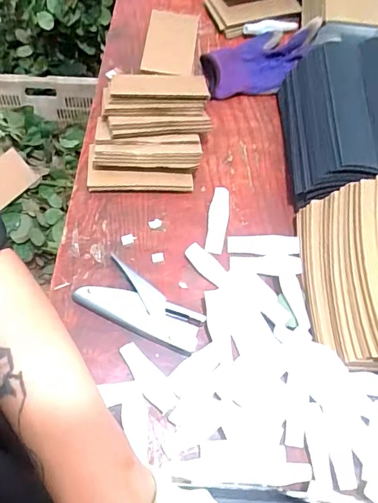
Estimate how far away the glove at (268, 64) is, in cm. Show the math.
Edges: (200, 62), (322, 22)
Actual span ≈ 19.5 cm
Span in the image = √((322 − 200)² + (62 − 22)²) = 128 px
Focal length ≈ 420 px
Depth = focal length × actual span / span in the image = 420 × 19.5 / 128 = 64.0 cm
